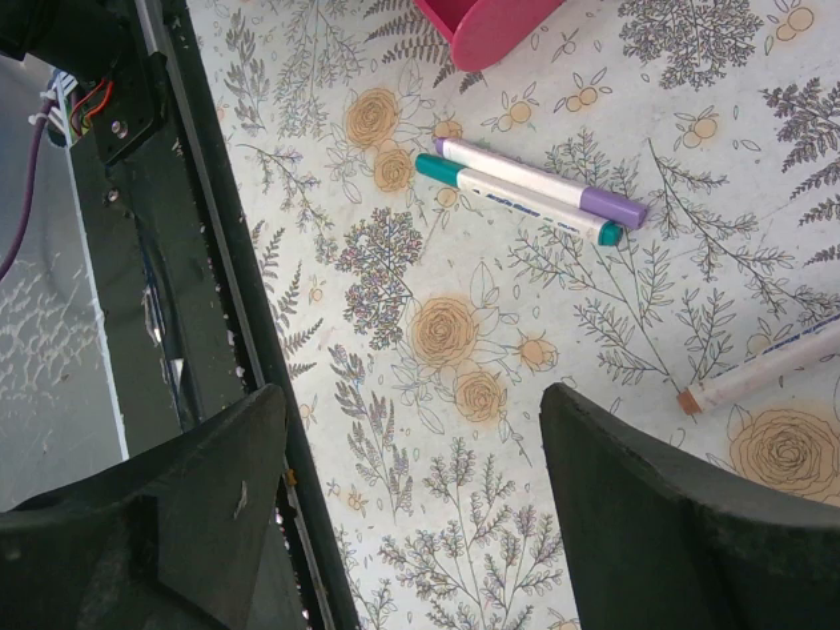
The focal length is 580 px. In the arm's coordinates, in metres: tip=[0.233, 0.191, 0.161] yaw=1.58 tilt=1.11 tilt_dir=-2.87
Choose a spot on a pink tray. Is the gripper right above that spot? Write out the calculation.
Pink tray: at (482, 25)
Spot straight below the gripper: (561, 409)
Gap right in the image ≈ -0.022 m
Gap up in the image ≈ 0.193 m
Image right, in the arm's axes = (cos(yaw), sin(yaw)) = (cos(1.58), sin(1.58)) = (-0.009, 1.000)
Image up, in the arm's axes = (-sin(yaw), cos(yaw)) = (-1.000, -0.009)
Move = gap right × image right + gap up × image up = -0.022 × (-0.009, 1.000) + 0.193 × (-1.000, -0.009) = (-0.193, -0.024) m
Goal = tip + move = (0.233, 0.191) + (-0.193, -0.024) = (0.040, 0.167) m
Length of the move = √((-0.193)² + (-0.024)²) = 0.194 m
Lined up (within 0.02 m)? 0.194 ≥ 0.02, so no
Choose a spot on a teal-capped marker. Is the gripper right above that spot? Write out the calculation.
Teal-capped marker: at (569, 219)
Spot straight below the gripper: (561, 409)
Gap right in the image ≈ 0.011 m
Gap up in the image ≈ 0.093 m
Image right, in the arm's axes = (cos(yaw), sin(yaw)) = (cos(1.58), sin(1.58)) = (-0.009, 1.000)
Image up, in the arm's axes = (-sin(yaw), cos(yaw)) = (-1.000, -0.009)
Move = gap right × image right + gap up × image up = 0.011 × (-0.009, 1.000) + 0.093 × (-1.000, -0.009) = (-0.093, 0.010) m
Goal = tip + move = (0.233, 0.191) + (-0.093, 0.010) = (0.140, 0.201) m
Length of the move = √((-0.093)² + 0.010²) = 0.094 m
Lined up (within 0.02 m)? 0.094 ≥ 0.02, so no
